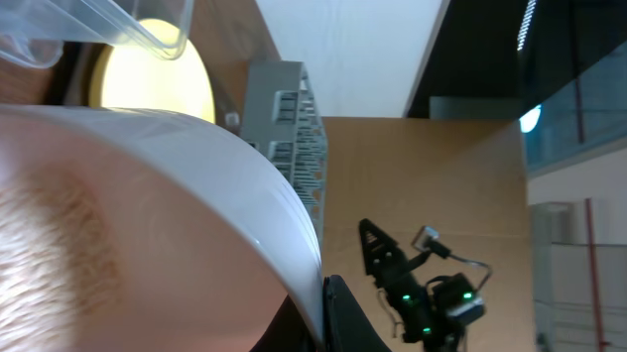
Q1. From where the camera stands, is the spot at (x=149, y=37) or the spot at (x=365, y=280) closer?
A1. The spot at (x=149, y=37).

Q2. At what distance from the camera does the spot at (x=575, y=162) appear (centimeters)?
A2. Approx. 227.4 cm.

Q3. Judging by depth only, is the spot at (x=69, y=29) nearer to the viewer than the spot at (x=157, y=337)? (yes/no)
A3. No.

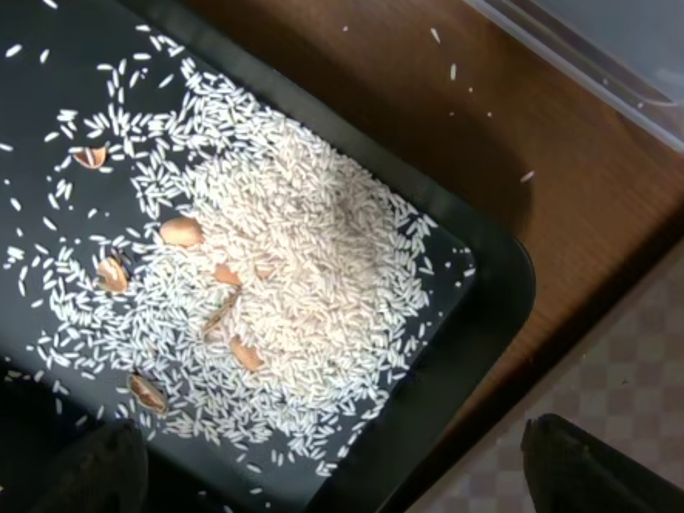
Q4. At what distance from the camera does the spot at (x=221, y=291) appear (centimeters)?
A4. Approx. 21.3 cm.

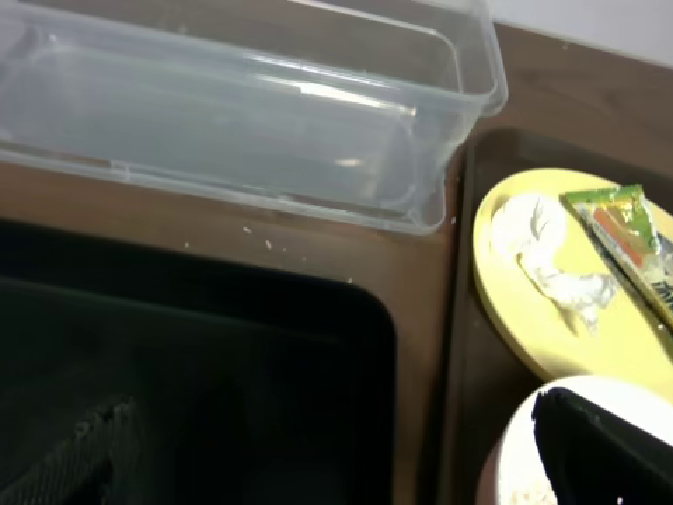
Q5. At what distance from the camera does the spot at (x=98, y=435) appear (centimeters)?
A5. Approx. 8.2 cm.

